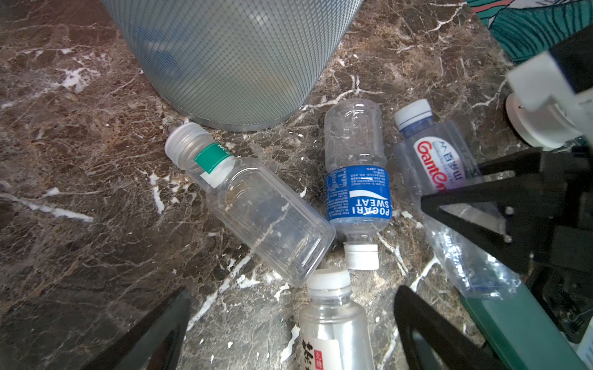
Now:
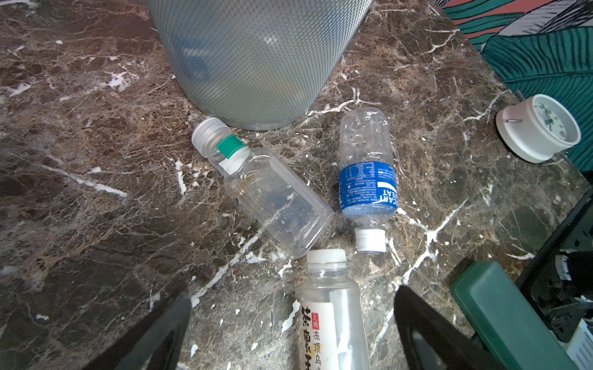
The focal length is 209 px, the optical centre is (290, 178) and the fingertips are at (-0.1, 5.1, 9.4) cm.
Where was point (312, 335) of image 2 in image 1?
out of view
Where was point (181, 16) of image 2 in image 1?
[135, 3]
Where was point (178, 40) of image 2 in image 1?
[139, 31]
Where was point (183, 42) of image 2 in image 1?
[146, 33]
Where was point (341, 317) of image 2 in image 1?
[347, 355]
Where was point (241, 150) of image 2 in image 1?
[225, 161]
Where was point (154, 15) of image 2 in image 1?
[105, 3]
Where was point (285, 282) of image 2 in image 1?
[283, 306]
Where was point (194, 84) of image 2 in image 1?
[163, 83]
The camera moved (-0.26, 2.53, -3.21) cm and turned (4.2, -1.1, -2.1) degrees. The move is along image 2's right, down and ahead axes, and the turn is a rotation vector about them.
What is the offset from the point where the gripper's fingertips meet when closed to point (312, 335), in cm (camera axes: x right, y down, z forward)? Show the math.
In image 1: out of view, so can't triangulate
Estimated depth ≈ 17.9 cm
Right of the camera ≈ 1.9 cm
Down from the camera ≈ 12.6 cm
From the fingertips = (right, down, depth) - fingertips = (1.9, 12.6, 17.9) - (-0.1, 5.1, 9.4) = (2.0, 7.5, 8.5) cm
Between the fingers? no
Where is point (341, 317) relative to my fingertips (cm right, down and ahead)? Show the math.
In image 1: (347, 355)
Lens distortion: small
With the camera's turn undone = (347, 355) rotated by (-4.2, 1.1, 2.1) degrees = (348, 386)
Disparity in y = 386 - 317 = 69 px
Pixels from centre = 386 - 178 = 208 px
Depth = (focal length × move down - pixels from centre × move ahead) / disparity = (209 × 2.53 - 208 × (-3.21)) / 69 = (528.77 - (-667.68)) / 69 = 1196.45 / 69 = 17.3 cm
Right of the camera ≈ 4.2 cm
Down from the camera ≈ 10.8 cm
From the fingertips = (right, down, depth) - fingertips = (4.2, 10.8, 17.3) - (-0.1, 5.1, 9.4) = (4.3, 5.7, 7.9) cm
Between the fingers? no
